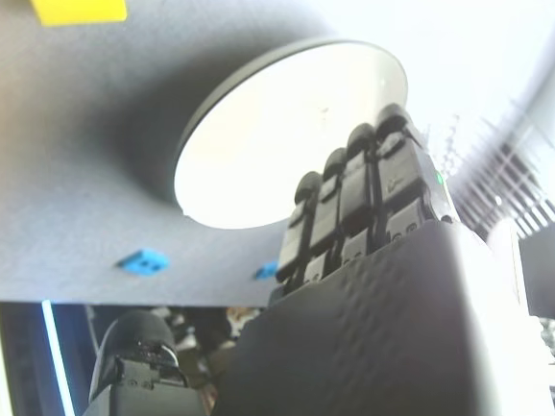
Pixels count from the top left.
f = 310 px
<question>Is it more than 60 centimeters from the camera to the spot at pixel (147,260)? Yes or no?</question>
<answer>No</answer>
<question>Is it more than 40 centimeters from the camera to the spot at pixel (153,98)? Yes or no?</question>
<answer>No</answer>
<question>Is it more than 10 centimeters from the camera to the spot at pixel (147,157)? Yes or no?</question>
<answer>Yes</answer>
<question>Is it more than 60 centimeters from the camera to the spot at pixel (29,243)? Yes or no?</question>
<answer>No</answer>
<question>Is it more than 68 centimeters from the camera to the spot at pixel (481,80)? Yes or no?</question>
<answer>No</answer>
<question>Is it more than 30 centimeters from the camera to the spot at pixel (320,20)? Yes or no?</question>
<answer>No</answer>
